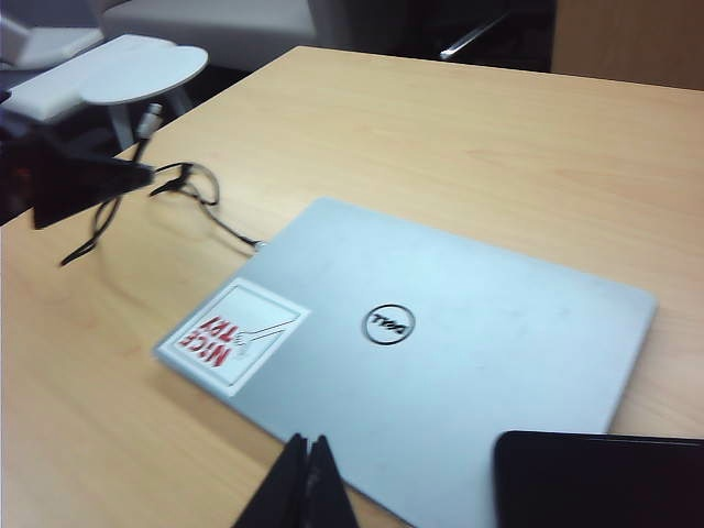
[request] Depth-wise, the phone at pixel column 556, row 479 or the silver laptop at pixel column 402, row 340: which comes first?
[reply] Closer: the phone
